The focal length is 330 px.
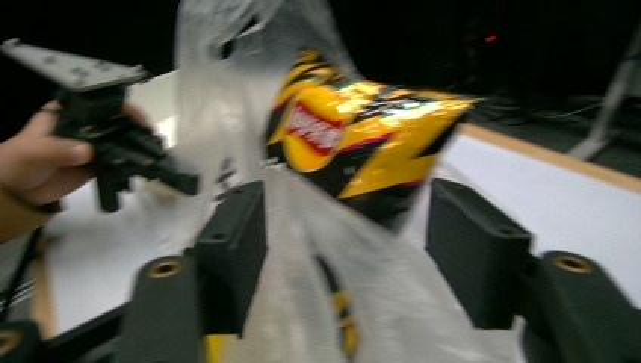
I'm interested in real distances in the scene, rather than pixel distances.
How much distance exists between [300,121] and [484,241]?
176 millimetres

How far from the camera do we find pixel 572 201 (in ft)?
1.101

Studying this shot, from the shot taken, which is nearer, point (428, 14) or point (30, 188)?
point (30, 188)

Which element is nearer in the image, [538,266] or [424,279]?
[538,266]

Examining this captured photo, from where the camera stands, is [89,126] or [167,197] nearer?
[89,126]

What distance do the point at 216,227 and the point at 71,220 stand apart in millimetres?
453

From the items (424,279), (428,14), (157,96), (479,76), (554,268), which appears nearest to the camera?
(554,268)

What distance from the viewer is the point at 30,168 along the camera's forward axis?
31.2cm

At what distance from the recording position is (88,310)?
0.306 m

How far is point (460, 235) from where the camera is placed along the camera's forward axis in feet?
0.268

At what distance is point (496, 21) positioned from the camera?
69.20 inches

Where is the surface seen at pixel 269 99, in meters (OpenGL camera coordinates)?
(-0.042, 0.071, -0.280)

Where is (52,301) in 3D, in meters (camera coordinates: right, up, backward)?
(-0.261, -0.117, -0.319)

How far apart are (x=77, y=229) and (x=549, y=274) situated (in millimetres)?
483

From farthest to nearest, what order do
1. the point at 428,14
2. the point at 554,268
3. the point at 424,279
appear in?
the point at 428,14
the point at 424,279
the point at 554,268

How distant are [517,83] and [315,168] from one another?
186.4cm

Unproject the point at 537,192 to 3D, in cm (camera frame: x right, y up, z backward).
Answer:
(23.6, -1.1, -35.2)

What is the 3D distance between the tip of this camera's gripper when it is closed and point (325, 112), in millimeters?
113

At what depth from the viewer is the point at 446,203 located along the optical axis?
0.288ft

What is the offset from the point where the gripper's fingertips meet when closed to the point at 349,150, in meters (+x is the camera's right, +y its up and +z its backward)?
(0.009, 0.027, -0.083)

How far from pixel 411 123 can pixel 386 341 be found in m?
0.174

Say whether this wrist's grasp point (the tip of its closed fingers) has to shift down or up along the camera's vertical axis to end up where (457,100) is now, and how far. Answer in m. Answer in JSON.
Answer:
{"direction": "up", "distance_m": 0.050}

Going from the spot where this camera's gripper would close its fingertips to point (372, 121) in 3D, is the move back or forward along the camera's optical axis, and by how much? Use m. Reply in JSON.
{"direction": "forward", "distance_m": 0.074}

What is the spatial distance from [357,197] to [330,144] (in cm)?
3.9

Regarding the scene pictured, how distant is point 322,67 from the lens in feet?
0.792

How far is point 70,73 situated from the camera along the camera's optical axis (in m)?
0.300

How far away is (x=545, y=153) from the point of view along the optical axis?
43.1 cm
